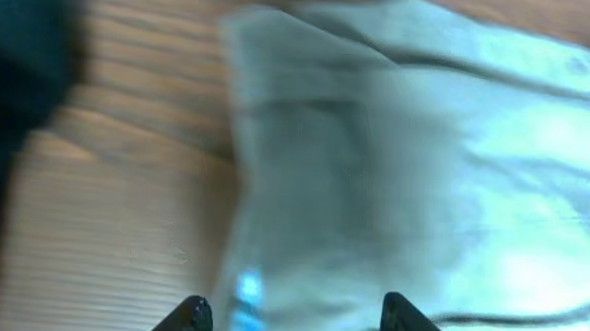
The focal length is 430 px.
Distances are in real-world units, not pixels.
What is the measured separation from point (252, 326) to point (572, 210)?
15.6 centimetres

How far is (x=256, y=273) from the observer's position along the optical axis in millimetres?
181

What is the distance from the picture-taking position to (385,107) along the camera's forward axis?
0.20m

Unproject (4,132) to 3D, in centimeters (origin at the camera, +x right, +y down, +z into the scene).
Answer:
(-11.0, -1.3, 15.8)

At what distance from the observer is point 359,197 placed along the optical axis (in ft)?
0.63

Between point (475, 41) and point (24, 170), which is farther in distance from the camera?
point (475, 41)

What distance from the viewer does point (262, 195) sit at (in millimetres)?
187

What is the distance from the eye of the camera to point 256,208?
7.31 inches

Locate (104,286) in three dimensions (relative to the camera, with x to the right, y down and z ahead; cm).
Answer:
(-7.8, 5.0, 17.3)

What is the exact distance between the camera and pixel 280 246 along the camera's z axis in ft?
0.60

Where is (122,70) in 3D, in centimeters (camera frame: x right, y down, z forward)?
(-7.7, -4.3, 18.9)

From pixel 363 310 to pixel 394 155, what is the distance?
70 millimetres

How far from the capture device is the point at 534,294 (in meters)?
0.19

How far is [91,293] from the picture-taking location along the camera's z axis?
0.564 feet

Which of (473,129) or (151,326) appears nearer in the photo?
(151,326)

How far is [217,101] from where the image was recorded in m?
0.19

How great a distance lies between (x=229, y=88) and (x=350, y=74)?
2.23 inches

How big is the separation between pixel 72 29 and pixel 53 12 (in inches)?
1.05

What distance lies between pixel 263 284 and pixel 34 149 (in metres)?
0.11

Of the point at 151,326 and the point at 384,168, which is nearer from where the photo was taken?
the point at 151,326

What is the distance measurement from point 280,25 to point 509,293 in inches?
6.32
